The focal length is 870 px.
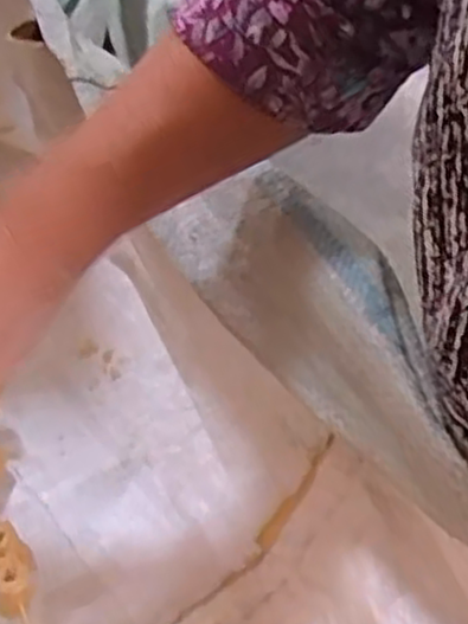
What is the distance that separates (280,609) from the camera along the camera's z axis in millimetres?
442

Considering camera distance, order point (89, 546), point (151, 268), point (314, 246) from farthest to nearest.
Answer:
point (151, 268)
point (89, 546)
point (314, 246)

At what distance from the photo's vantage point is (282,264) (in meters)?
0.41

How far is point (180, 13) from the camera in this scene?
36.0 cm

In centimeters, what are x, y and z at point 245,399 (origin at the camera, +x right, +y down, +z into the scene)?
(0.6, 4.9, 49.5)

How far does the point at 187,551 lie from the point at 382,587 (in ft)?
0.36

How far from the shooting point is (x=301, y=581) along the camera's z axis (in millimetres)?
446

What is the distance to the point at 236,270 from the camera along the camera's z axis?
43.5 centimetres

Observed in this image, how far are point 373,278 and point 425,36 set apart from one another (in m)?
0.10

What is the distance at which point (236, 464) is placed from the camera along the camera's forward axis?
1.621ft

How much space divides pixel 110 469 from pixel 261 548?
3.87 inches

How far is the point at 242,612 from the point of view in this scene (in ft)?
1.46

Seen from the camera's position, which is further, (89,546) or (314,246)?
(89,546)

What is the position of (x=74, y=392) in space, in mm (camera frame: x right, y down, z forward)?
(-100, 50, 537)

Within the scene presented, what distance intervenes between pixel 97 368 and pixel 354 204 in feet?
0.89

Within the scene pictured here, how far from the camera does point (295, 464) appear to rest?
47.3 centimetres

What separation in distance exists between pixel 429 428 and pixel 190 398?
8.70 inches

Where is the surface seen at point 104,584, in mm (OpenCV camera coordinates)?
(-68, 143, 454)

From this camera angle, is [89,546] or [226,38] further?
[89,546]

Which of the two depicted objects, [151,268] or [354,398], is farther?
[151,268]

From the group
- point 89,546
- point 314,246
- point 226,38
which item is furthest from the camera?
point 89,546

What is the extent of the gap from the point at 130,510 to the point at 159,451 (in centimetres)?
4.0

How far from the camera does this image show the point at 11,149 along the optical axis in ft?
2.02
